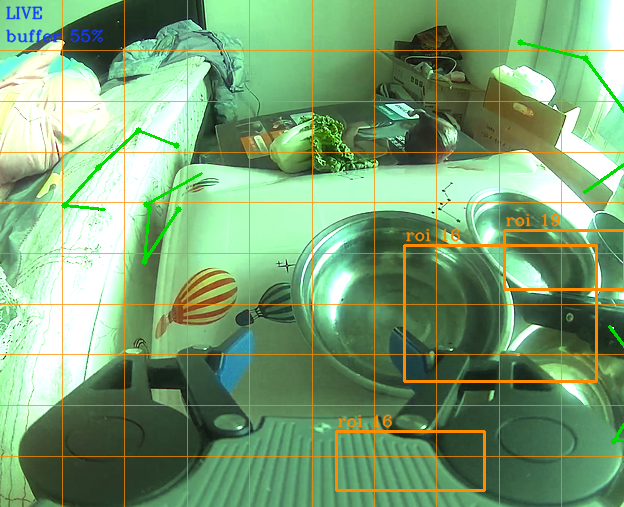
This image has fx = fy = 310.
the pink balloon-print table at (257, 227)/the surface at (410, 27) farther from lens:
surface at (410, 27)
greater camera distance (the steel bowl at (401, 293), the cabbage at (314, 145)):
cabbage
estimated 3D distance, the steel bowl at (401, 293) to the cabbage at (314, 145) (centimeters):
28
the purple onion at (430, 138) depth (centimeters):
47
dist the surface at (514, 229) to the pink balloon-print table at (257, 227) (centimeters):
29
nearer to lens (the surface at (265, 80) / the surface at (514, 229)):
surface at (514, 229)
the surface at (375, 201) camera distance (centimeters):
35
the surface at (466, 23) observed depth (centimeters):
112
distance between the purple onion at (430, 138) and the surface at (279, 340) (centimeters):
42
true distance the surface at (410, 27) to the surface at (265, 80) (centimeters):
89
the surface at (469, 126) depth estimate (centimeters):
134
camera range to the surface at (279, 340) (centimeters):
24
